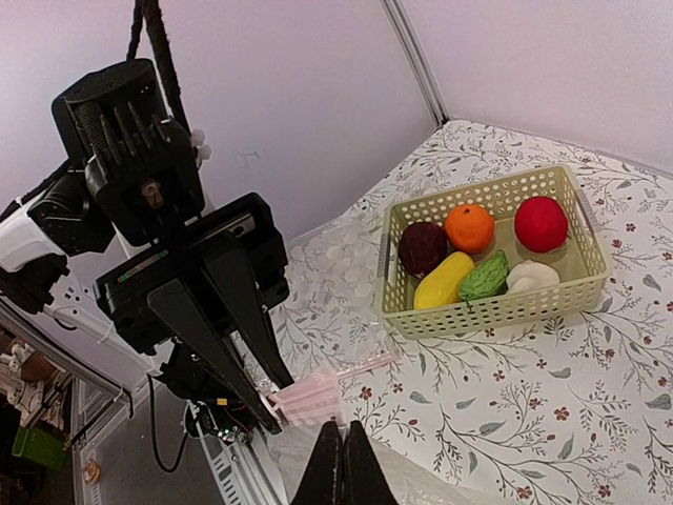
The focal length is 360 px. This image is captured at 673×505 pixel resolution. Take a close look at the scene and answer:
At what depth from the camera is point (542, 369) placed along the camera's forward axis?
36.3 centimetres

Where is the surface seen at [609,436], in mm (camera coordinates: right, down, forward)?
(290, 198, 271)

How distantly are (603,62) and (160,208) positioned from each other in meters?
0.631

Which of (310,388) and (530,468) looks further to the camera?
(530,468)

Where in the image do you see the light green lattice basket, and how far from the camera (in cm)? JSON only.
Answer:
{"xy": [494, 309], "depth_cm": 39.2}

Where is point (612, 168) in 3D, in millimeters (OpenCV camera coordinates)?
(473, -140, 481)

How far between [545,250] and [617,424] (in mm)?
249

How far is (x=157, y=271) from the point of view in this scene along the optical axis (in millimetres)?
151

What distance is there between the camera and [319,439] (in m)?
0.080

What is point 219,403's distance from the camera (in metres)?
0.513

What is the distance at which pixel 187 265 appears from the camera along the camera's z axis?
6.03 inches

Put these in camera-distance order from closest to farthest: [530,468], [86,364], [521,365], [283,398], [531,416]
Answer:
[283,398], [530,468], [531,416], [521,365], [86,364]

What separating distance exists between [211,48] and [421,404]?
0.655 m

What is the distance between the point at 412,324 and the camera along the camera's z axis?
44.2 cm

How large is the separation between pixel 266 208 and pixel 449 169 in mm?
586

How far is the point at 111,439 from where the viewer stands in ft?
2.062

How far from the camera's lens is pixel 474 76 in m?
0.667

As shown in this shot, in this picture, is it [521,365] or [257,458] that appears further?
[257,458]
